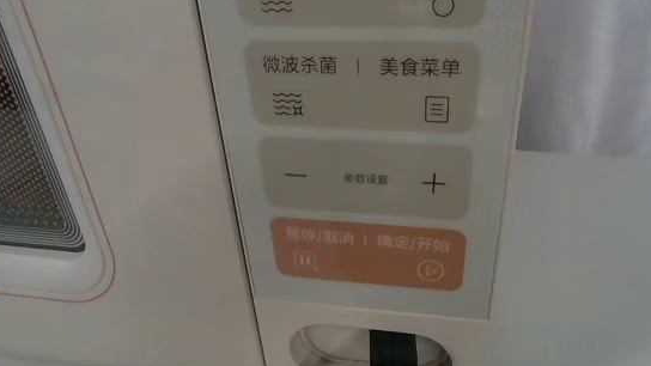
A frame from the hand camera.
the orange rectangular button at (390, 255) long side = 5.9 cm
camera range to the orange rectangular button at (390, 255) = 14.2 cm
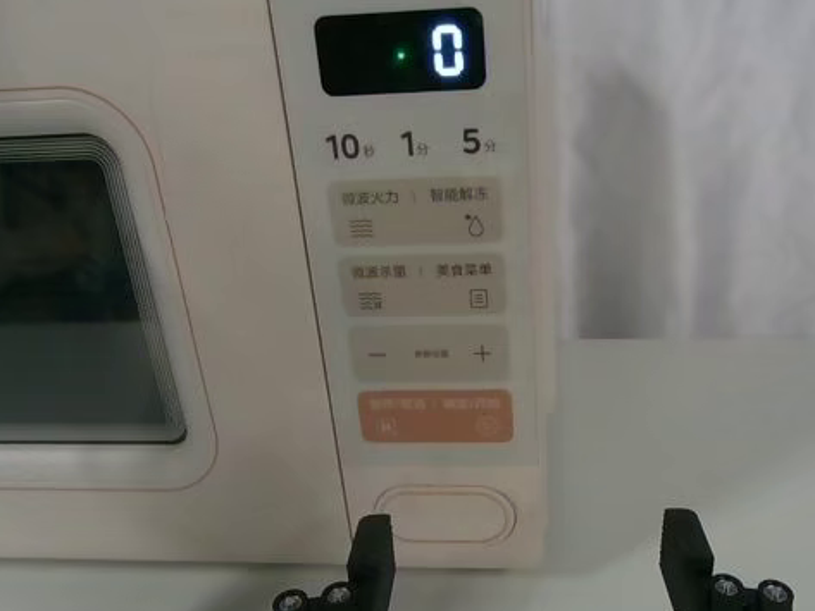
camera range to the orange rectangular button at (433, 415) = 25.7 cm
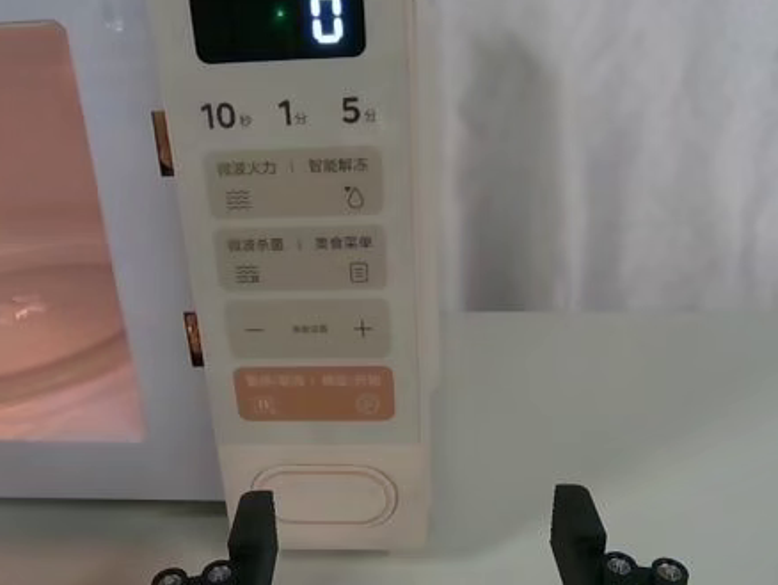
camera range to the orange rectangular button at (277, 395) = 25.9 cm
